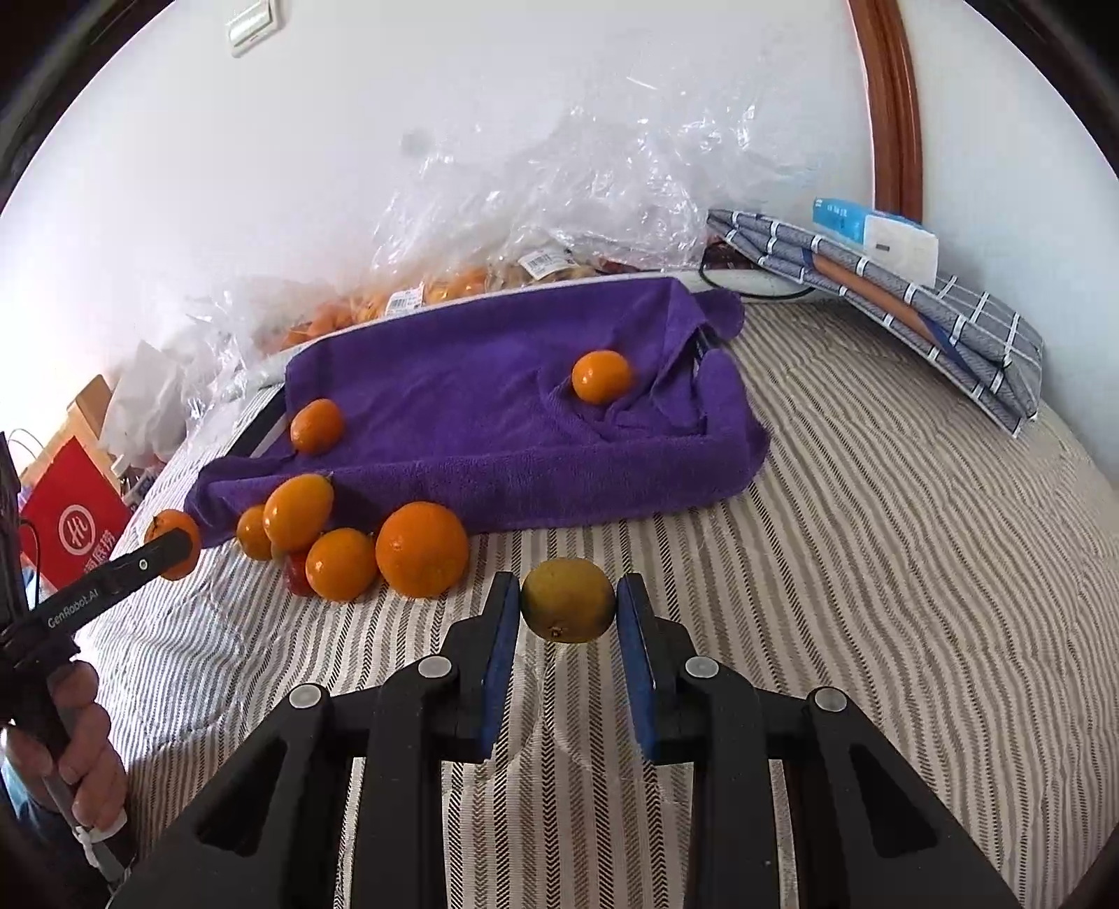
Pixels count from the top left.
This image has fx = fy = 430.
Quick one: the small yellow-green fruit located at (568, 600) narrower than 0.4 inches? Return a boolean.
False
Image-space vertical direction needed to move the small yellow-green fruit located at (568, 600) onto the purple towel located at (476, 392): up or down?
Up.
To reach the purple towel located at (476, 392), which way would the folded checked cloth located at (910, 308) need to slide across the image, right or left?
Left.
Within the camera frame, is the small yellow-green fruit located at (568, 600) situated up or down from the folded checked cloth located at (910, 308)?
Down.
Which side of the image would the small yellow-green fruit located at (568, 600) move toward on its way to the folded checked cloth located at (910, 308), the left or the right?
Right.
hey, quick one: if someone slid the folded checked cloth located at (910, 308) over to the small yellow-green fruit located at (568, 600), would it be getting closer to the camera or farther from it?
Closer.
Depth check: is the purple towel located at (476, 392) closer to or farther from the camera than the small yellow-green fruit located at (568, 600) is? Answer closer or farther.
Farther.
